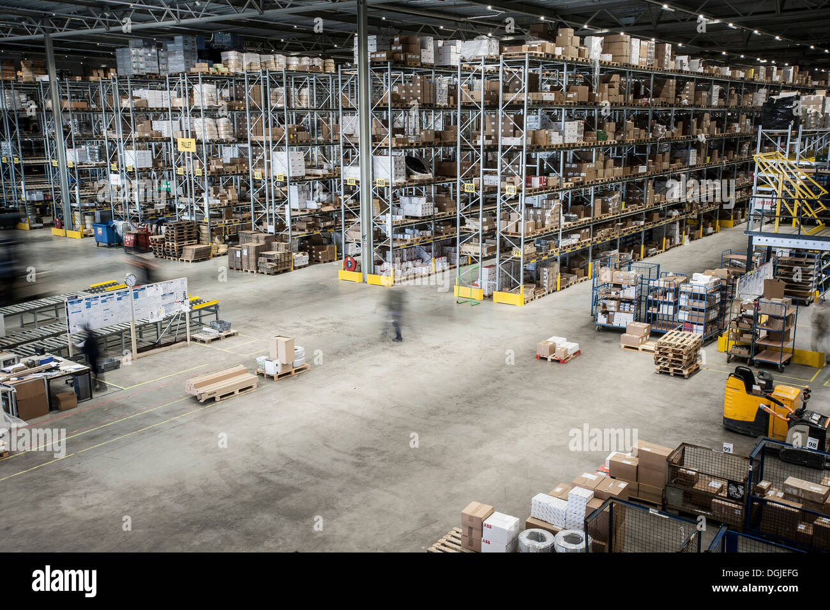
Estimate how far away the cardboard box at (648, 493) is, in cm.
811.7
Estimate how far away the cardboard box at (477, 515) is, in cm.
689.5
